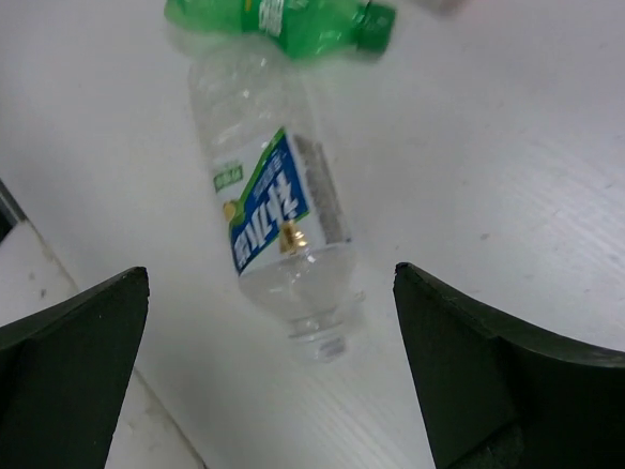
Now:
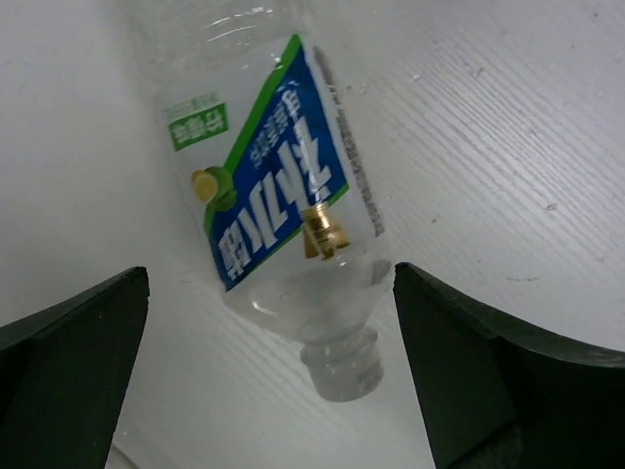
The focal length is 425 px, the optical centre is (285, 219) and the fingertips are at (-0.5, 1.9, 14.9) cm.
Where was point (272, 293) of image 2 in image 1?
[262, 276]
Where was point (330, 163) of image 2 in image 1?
[298, 197]
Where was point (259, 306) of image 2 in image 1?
[256, 287]
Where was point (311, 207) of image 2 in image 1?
[285, 222]
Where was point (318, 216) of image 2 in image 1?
[289, 227]
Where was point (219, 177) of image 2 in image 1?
[237, 205]
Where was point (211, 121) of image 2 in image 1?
[234, 174]
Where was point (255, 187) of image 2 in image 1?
[255, 211]
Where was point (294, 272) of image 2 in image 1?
[273, 261]
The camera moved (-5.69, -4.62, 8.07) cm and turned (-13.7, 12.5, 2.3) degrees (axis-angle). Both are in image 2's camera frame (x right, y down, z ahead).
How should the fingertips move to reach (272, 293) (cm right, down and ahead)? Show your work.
In image 1: (262, 276)
Lens distortion: small
Corrected for the turn = (262, 276) rotated by (13.7, -12.5, -2.3) degrees = (167, 177)
Disparity in y = 177 − 293 = -116 px
Pixels from centre = 177 − 219 = -42 px
Depth = (focal length × move down − pixels from centre × move ahead) ÷ disparity = (425 × (-4.62) − (-42) × 8.07) ÷ (-116) = (-1963.5 − (-338.94)) ÷ (-116) = -1624.56 ÷ (-116) = 14.0 cm
Right of the camera = (x − centre x) × depth ÷ focal length = (272 − 285) × 14.0 ÷ 425 = -0.4 cm
Down from the camera = (y − centre y) × depth ÷ focal length = (293 − 219) × 14.0 ÷ 425 = 2.4 cm
Offset = (right, down, depth) − fingertips = (-0.4, 2.4, 14.0) − (-0.5, 1.9, 14.9) = (0.1, 0.5, -0.9) cm
Between the fingers? yes
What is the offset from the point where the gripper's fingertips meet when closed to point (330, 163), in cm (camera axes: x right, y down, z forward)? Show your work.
In image 1: (298, 197)
Lens distortion: small
Corrected for the turn = (298, 197) rotated by (13.7, -12.5, -2.3) degrees = (199, 91)
Disparity in x = 199 − 330 = -131 px
Pixels from centre = 199 − 285 = -86 px
Depth = (focal length × move right − pixels from centre × move ahead) ÷ disparity = (425 × (-5.69) − (-86) × 8.07) ÷ (-131) = (-2418.25 − (-694.02)) ÷ (-131) = -1724.23 ÷ (-131) = 13.2 cm
Right of the camera = (x − centre x) × depth ÷ focal length = (330 − 285) × 13.2 ÷ 425 = 1.4 cm
Down from the camera = (y − centre y) × depth ÷ focal length = (163 − 219) × 13.2 ÷ 425 = -1.7 cm
Offset = (right, down, depth) − fingertips = (1.4, -1.7, 13.2) − (-0.5, 1.9, 14.9) = (1.9, -3.6, -1.7) cm
Between the fingers? no
